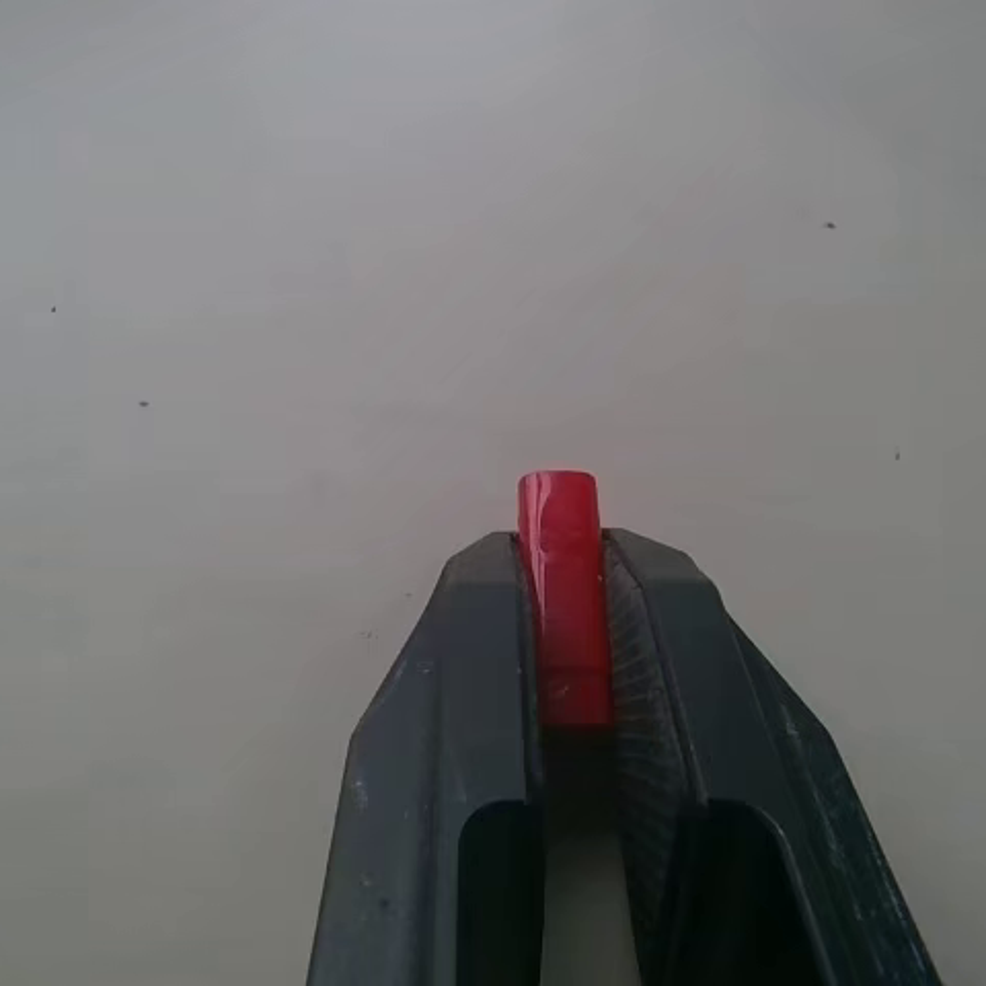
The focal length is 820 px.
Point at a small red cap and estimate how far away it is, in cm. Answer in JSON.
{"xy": [557, 502], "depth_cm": 9.7}
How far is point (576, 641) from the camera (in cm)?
8.9
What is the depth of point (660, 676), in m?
0.070
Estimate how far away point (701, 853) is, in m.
0.062
